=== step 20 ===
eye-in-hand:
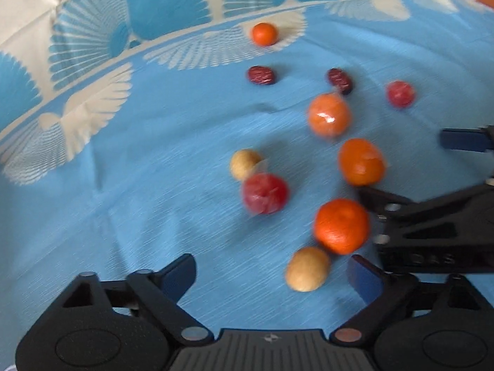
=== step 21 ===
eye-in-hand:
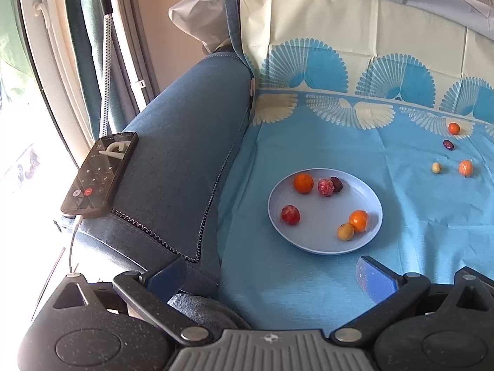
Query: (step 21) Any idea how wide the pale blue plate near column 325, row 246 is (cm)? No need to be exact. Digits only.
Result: 20
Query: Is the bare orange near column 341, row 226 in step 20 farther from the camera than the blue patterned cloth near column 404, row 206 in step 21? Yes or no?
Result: no
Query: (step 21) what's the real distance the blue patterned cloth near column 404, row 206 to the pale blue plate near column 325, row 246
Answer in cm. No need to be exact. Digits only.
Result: 19
